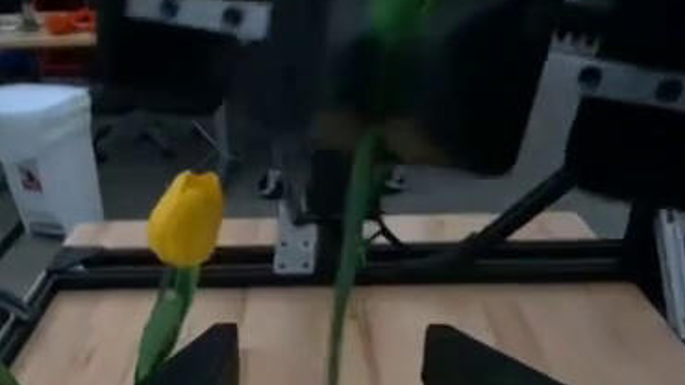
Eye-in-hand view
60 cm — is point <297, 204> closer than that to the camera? No
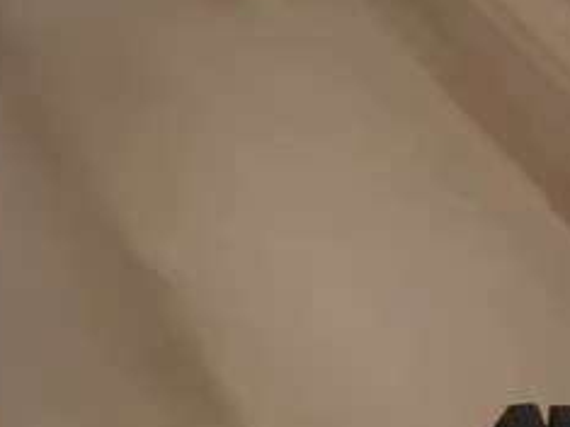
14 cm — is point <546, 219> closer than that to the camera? No
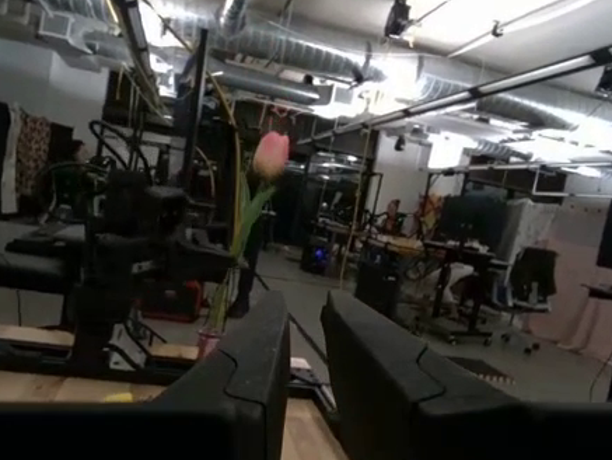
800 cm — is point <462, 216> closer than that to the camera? Yes
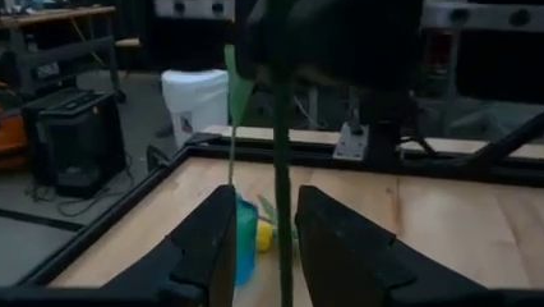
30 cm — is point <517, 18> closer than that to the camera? Yes
